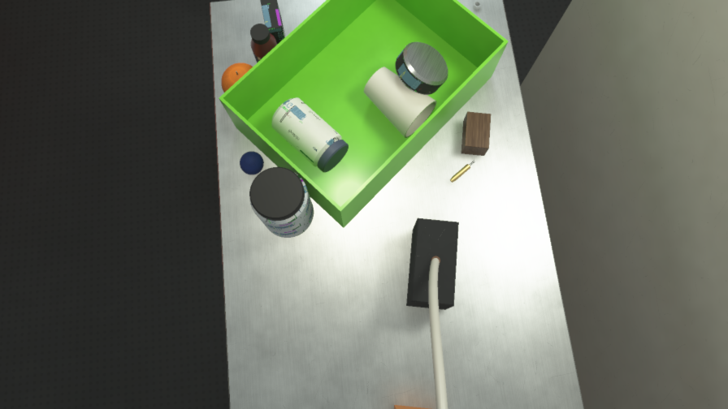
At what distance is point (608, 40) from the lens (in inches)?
40.64

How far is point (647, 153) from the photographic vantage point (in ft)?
3.090

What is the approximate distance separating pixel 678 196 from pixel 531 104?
26.20 inches

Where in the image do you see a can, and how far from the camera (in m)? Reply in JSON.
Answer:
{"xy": [421, 68], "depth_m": 0.871}

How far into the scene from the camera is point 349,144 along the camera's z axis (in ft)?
3.116

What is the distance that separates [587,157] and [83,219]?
1.468 metres

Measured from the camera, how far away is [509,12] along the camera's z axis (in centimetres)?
190.4

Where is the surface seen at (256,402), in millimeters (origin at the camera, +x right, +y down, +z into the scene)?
(-166, 305, 849)

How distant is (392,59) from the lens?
3.247ft

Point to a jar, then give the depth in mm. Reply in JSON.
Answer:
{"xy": [281, 202], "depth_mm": 792}

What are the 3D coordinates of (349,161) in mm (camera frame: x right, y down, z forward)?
(-24, -73, 942)

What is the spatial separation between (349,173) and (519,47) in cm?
118.6

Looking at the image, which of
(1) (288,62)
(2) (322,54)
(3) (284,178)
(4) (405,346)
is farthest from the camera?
(2) (322,54)

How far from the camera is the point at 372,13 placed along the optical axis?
1013 millimetres

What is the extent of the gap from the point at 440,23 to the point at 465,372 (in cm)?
58.9

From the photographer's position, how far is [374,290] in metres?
0.892

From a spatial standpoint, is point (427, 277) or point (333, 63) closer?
point (427, 277)

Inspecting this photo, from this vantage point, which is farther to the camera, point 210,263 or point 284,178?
point 210,263

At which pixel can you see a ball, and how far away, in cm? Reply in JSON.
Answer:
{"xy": [251, 163], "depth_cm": 90.4}

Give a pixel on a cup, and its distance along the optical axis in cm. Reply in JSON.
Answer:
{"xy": [398, 101], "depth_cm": 89.2}

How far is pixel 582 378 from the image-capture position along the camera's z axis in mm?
1334
